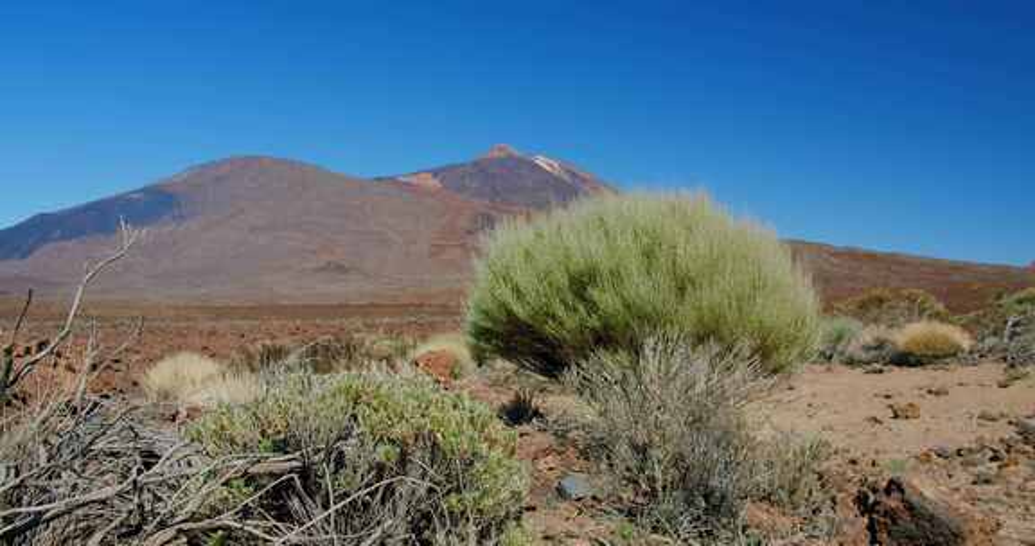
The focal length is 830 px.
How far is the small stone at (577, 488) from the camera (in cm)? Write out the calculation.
Edges: (556, 487), (592, 487)
True size ≈ 20.7 cm
Size in pixels = 592 - 556 = 36 px
Distance from the camera = focal length * true size / size in pixels = 830 * 20.7 / 36 = 477.2 cm
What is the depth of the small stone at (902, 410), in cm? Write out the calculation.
Edges: (889, 410), (920, 410)
True size ≈ 27.3 cm
Size in pixels = 920 - 889 = 31 px
Distance from the camera = focal length * true size / size in pixels = 830 * 27.3 / 31 = 730.9 cm
